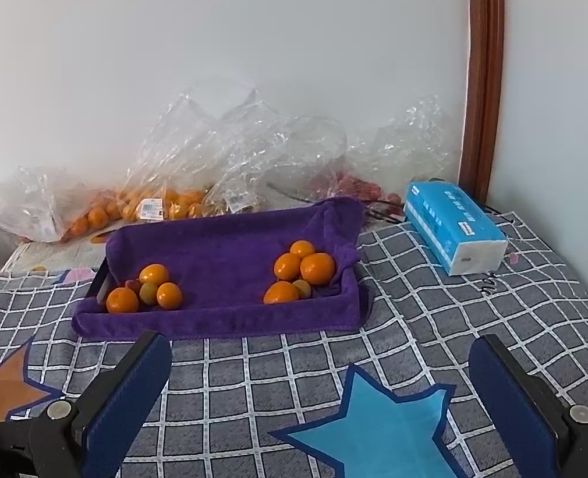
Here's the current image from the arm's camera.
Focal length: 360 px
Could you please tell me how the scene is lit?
Fairly evenly, with soft light
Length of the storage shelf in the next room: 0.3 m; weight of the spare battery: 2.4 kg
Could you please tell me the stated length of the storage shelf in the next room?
0.3 m
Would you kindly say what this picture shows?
It shows a robot gripper facing a purple cloth-lined tray of fruit on a patterned cloth, with plastic bags and a blue and white pack nearby.
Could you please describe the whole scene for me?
A tray lined with purple cloth holds two groups of orange and smaller brownish fruits, and it rests on a grey checked cloth with star shapes. Behind it are clear plastic bags, some with orange fruit inside, and a blue and white pack sits to the right. Two dark gripper fingers reach in from the lower corners, and a pale wall fills the background.
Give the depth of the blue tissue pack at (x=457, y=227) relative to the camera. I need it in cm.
41.3
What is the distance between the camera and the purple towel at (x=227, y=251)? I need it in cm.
51.3
